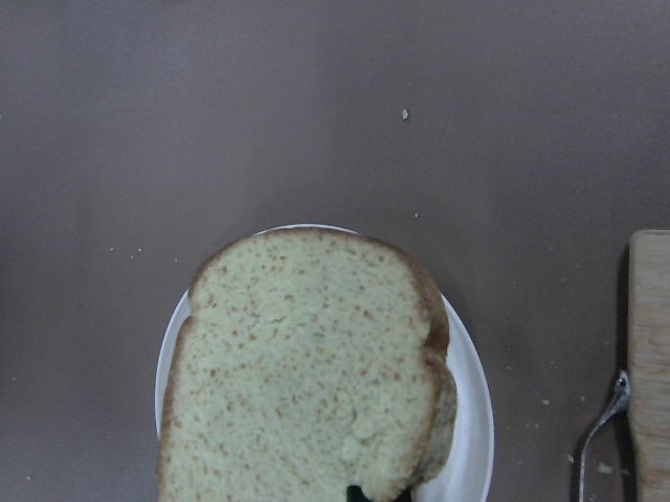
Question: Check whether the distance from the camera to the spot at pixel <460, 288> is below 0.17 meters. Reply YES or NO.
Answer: NO

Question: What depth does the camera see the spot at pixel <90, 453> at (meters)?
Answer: About 0.324 meters from the camera.

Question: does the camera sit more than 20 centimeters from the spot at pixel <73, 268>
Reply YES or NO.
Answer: YES

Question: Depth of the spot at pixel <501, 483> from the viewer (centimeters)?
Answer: The depth is 22.3 centimeters.

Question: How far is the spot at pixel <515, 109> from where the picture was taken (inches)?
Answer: It's about 9.3 inches away.

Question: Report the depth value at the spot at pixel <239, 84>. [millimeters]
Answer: Depth: 304 millimeters.

